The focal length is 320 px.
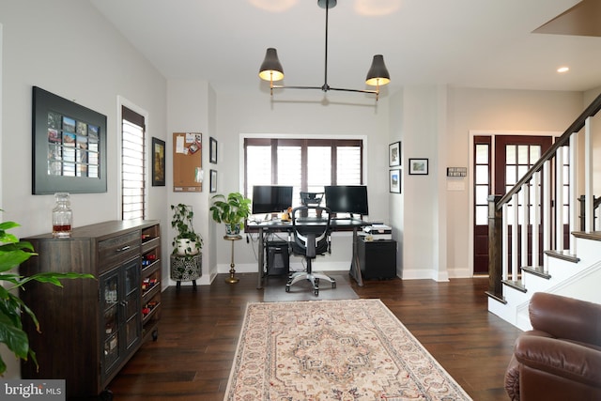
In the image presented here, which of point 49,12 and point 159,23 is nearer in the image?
point 49,12

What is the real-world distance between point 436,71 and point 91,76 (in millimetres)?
3871

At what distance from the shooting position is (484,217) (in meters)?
4.89

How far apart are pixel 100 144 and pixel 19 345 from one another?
204cm

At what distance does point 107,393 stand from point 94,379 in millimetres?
147

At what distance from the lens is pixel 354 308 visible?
351 centimetres

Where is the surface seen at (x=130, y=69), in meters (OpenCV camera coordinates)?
(-1.79, -1.38, 3.35)

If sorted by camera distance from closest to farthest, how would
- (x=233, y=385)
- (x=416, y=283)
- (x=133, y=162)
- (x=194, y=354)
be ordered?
(x=233, y=385)
(x=194, y=354)
(x=133, y=162)
(x=416, y=283)

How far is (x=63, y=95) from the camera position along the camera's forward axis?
2291 millimetres

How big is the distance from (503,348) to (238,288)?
3.00 metres

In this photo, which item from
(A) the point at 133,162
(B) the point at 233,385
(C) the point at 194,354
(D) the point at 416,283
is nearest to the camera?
(B) the point at 233,385

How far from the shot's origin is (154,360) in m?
2.48

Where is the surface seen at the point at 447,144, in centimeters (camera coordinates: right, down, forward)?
(223, -85, 480)

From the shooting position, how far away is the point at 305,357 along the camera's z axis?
8.11 feet

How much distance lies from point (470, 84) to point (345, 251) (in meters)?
3.15

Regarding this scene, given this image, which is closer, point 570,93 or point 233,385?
point 233,385

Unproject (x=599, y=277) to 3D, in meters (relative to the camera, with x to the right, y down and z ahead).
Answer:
(2.23, 0.57, 2.36)

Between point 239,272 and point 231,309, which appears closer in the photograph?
point 231,309

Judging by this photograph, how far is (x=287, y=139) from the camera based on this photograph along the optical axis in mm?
5152

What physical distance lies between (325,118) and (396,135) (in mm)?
1166

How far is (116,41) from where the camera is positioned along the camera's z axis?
10.0ft

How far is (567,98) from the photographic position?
5008 millimetres

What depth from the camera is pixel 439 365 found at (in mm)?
2350
